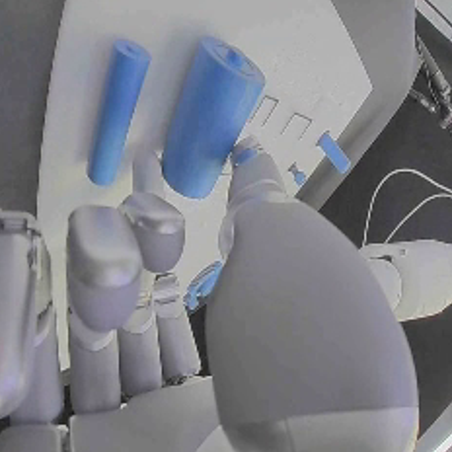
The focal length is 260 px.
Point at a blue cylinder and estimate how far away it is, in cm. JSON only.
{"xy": [223, 90], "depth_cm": 10.5}
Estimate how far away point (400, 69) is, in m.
0.360
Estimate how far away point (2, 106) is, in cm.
7.5
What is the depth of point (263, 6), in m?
0.116
